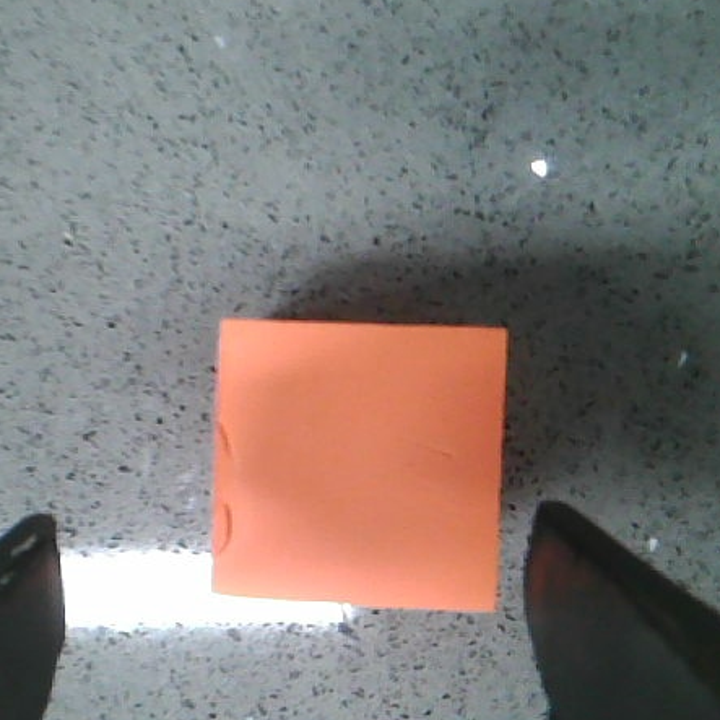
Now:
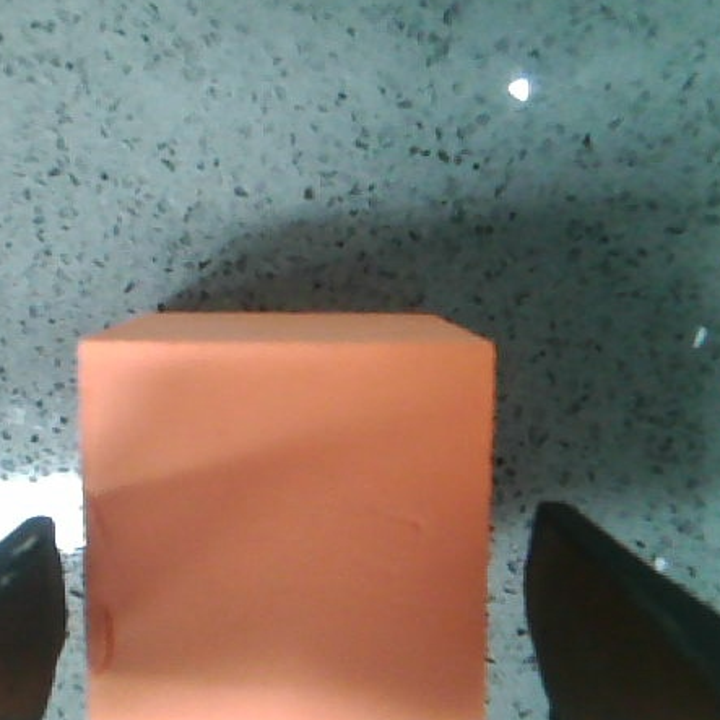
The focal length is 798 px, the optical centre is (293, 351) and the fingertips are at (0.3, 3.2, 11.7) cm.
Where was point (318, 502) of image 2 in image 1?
[379, 437]
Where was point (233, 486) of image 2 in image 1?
[320, 424]
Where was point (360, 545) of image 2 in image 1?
[407, 467]
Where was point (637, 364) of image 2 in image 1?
[632, 379]
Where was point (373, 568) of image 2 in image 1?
[416, 483]
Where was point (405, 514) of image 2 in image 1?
[441, 447]
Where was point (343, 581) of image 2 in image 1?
[395, 492]
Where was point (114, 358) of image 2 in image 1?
[243, 331]
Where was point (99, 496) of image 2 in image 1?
[228, 428]
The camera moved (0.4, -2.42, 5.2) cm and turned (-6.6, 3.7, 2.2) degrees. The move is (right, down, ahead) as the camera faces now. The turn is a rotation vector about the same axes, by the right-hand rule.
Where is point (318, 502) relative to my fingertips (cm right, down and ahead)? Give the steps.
Match in image 1: (379, 437)
Lens distortion: small
Corrected for the turn = (379, 437) rotated by (6.6, -3.7, -2.2) degrees = (328, 342)
Disparity in y = 342 - 502 = -160 px
Pixels from centre = 342 - 351 = -9 px
Depth = (focal length × move down - pixels from centre × move ahead) / disparity = (798 × (-2.42) - (-9) × 5.2) / (-160) = (-1931.16 - (-46.8)) / (-160) = -1884.36 / (-160) = 11.8 cm
Right of the camera = (x - centre x) × depth / focal length = (318 - 293) × 11.8 / 798 = 0.4 cm
Down from the camera = (y - centre y) × depth / focal length = (502 - 351) × 11.8 / 798 = 2.2 cm
Offset = (right, down, depth) - fingertips = (0.4, 2.2, 11.8) - (0.3, 3.2, 11.7) = (0.1, -1.0, 0.1) cm
Would closing now pinch that exact spot? yes
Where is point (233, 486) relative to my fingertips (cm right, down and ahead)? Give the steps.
Match in image 1: (320, 424)
Lens distortion: small
Corrected for the turn = (320, 424) rotated by (6.6, -3.7, -2.2) degrees = (269, 332)
Disparity in y = 332 - 486 = -154 px
Pixels from centre = 332 - 351 = -19 px
Depth = (focal length × move down - pixels from centre × move ahead) / disparity = (798 × (-2.42) - (-19) × 5.2) / (-154) = (-1931.16 - (-98.8)) / (-154) = -1832.36 / (-154) = 11.9 cm
Right of the camera = (x - centre x) × depth / focal length = (233 - 293) × 11.9 / 798 = -0.9 cm
Down from the camera = (y - centre y) × depth / focal length = (486 - 351) × 11.9 / 798 = 2.0 cm
Offset = (right, down, depth) - fingertips = (-0.9, 2.0, 11.9) - (0.3, 3.2, 11.7) = (-1.2, -1.2, 0.2) cm
Would closing now pinch that exact spot? maybe
